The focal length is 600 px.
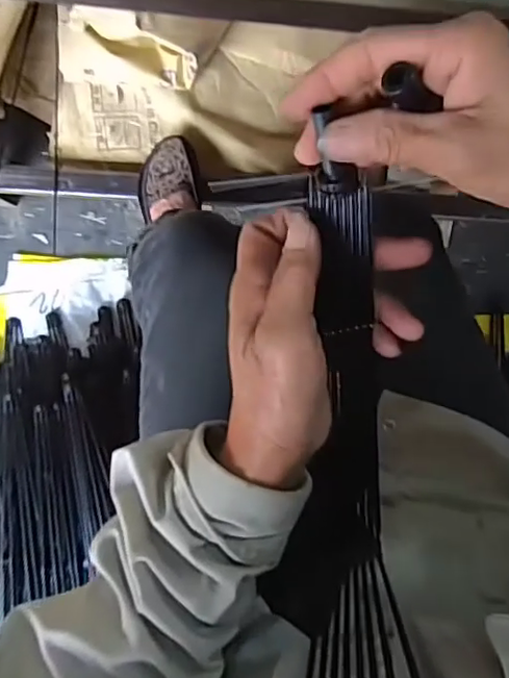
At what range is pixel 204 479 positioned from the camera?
281 millimetres

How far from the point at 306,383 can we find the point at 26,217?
955mm

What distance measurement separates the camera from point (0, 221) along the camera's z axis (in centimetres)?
108.0

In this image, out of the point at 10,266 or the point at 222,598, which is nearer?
the point at 222,598

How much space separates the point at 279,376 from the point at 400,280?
344 mm

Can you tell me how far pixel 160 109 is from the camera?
0.94 metres

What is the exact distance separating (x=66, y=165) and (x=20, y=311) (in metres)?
0.26

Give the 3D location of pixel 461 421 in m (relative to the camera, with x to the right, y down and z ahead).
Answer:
(0.156, 0.061, 0.440)

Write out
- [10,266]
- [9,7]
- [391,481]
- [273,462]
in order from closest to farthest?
[273,462], [391,481], [9,7], [10,266]

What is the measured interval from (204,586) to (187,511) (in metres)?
0.03

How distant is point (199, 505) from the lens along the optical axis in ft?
0.92

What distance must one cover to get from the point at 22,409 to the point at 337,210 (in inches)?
30.39

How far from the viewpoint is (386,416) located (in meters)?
0.46

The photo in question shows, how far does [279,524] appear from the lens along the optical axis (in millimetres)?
288

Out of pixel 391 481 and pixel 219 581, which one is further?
pixel 391 481

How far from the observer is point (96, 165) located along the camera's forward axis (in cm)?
95.8

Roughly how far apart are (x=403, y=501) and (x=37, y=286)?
801mm

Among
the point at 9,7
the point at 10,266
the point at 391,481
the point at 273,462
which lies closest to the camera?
the point at 273,462

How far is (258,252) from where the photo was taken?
28.6cm

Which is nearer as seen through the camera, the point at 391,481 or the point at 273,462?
the point at 273,462

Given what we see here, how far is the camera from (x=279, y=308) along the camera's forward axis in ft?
0.84

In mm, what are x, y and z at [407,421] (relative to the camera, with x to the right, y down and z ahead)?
(118, 61, 455)

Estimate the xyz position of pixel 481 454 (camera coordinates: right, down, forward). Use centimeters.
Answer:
(16.7, 8.4, 43.2)
